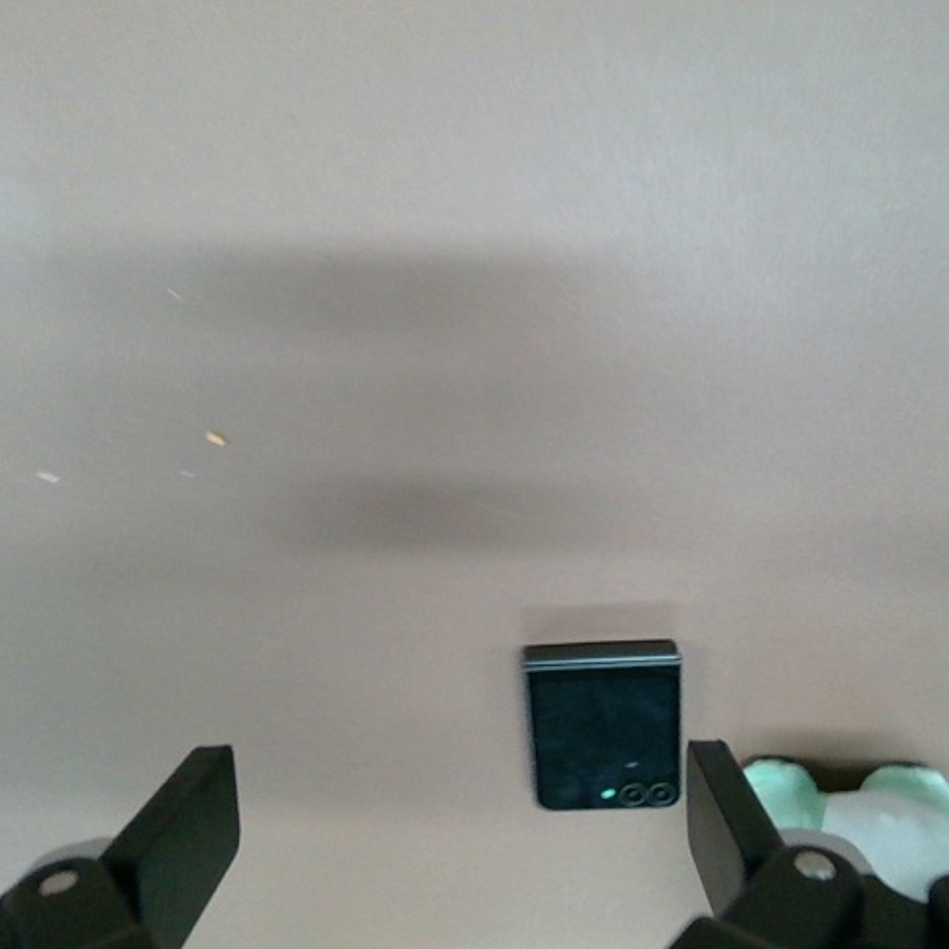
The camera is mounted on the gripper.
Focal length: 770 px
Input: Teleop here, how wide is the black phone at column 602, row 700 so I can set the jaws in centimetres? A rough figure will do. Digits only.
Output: 7
